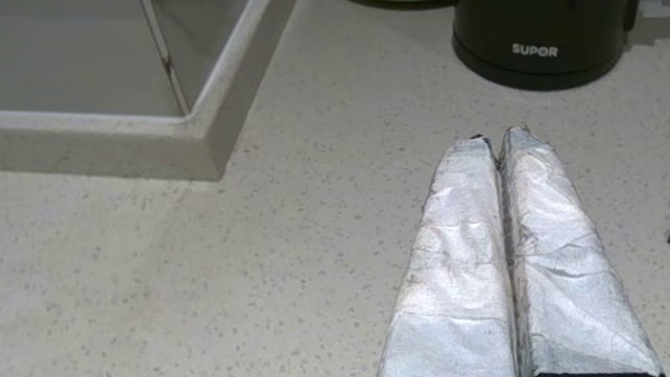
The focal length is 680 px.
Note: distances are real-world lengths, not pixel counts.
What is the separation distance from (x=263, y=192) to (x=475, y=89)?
187mm

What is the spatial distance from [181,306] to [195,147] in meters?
0.109

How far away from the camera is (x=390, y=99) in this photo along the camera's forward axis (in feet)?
1.753

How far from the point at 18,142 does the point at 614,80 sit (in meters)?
0.441

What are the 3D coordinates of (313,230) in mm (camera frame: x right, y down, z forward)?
(-11, 28, 451)

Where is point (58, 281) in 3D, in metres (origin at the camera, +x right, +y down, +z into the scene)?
(-0.166, 0.057, 0.444)

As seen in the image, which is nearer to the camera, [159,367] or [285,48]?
[159,367]

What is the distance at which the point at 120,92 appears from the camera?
1.513 ft

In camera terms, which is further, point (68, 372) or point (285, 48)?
point (285, 48)

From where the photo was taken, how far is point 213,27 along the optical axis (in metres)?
0.508

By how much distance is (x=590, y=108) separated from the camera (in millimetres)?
499

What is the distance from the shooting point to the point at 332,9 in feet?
2.073

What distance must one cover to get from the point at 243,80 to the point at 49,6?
0.152 meters

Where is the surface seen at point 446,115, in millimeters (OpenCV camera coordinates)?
(88, -56, 514)

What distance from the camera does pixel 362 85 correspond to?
1.809ft

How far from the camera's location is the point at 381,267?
1.382 ft

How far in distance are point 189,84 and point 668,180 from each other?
33.3 centimetres

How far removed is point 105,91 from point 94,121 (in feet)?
0.084

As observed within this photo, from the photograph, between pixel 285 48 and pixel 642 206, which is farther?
pixel 285 48

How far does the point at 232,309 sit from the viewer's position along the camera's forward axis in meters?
0.415

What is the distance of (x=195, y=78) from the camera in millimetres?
480
